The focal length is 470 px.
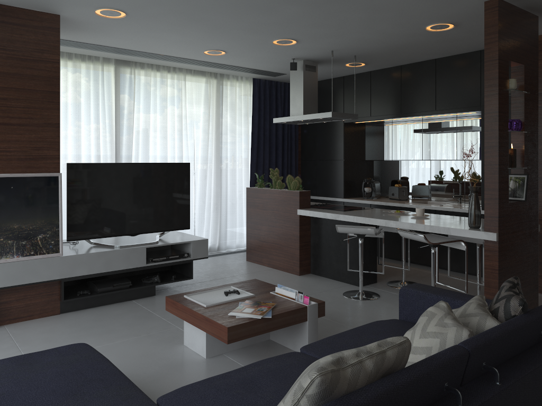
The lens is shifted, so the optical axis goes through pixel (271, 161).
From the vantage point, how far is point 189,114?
6418 millimetres

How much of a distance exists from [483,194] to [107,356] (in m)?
4.14

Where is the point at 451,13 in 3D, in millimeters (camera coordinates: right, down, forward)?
(1522, -1247, 3938)

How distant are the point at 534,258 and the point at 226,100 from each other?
14.4 feet

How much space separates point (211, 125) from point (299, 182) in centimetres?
182

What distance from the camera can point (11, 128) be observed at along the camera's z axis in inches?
148

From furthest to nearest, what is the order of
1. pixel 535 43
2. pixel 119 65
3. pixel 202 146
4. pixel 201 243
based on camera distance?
pixel 202 146 > pixel 119 65 > pixel 201 243 > pixel 535 43

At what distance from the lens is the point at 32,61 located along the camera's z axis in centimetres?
385

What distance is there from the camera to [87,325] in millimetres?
3712

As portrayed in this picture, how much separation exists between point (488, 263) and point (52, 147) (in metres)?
3.66

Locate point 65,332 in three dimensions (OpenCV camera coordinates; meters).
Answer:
(-1.56, 1.30, 3.55)

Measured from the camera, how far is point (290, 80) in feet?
19.4

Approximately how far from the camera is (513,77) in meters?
3.91

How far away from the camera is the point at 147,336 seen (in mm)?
3477

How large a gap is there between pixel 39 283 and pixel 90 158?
2065 mm

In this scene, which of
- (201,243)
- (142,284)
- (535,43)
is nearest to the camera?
(535,43)

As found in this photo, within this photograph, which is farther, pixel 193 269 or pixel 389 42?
pixel 193 269

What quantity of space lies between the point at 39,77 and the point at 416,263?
4.71m

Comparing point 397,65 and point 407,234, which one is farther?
point 397,65

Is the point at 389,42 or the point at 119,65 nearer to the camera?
the point at 389,42

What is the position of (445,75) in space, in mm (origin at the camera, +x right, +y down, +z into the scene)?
(2078, -1023, 5553)

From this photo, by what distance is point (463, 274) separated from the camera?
540cm

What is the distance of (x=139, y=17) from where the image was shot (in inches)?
160
